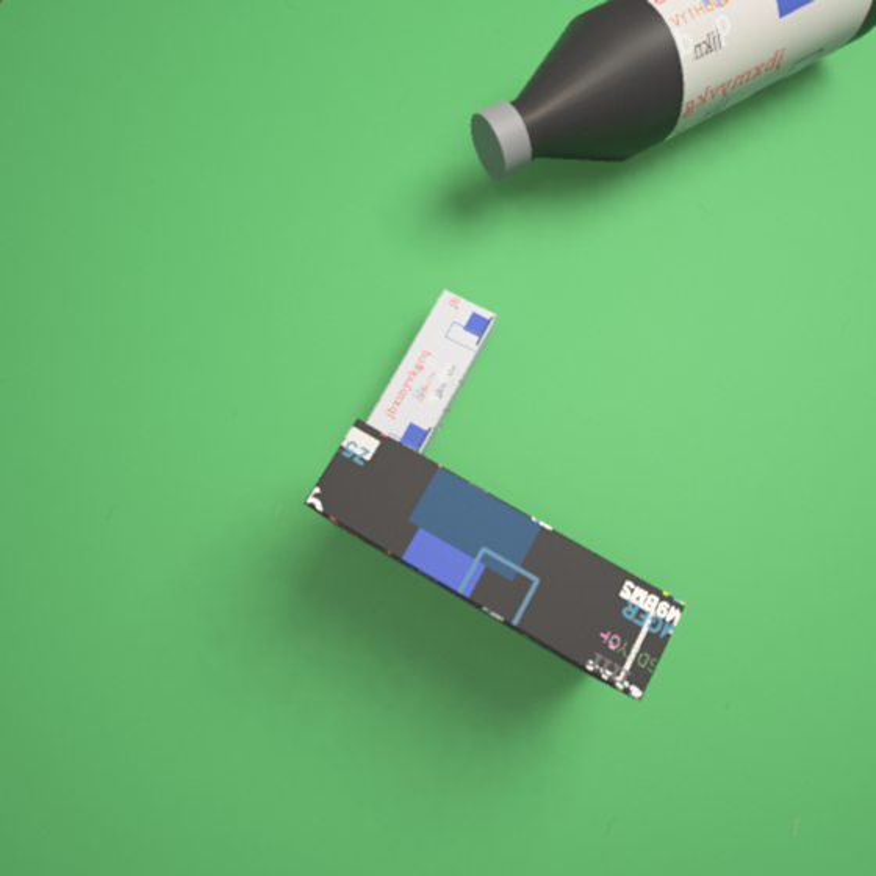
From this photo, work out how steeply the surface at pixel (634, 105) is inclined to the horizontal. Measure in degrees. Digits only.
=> 58
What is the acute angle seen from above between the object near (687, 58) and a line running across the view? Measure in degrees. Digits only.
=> 30
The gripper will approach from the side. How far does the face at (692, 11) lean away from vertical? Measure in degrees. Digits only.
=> 79
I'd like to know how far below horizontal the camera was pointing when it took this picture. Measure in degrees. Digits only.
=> 76
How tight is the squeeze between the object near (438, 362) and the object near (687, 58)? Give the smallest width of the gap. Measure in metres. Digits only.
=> 0.056
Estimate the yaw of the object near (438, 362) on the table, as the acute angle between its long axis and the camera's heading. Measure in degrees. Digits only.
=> 29
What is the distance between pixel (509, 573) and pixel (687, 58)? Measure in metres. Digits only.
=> 0.224
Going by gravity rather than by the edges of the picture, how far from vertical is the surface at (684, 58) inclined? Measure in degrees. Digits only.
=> 52
